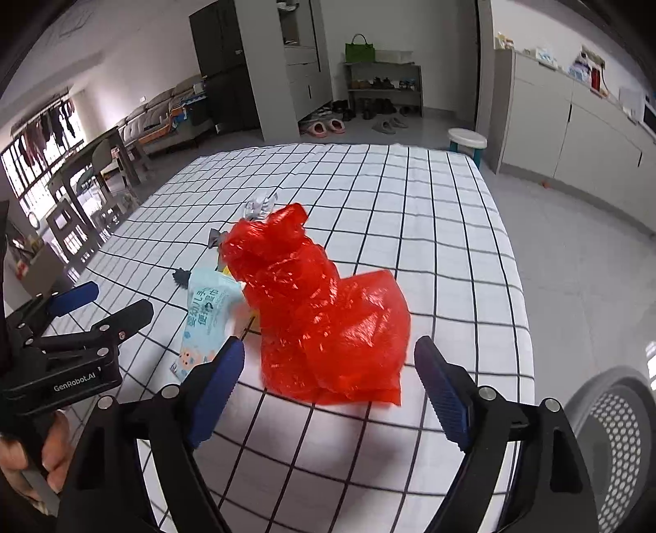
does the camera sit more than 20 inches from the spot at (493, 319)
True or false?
false
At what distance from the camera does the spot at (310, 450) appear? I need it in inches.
5.6 inches
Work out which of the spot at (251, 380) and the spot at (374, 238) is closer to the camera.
the spot at (251, 380)
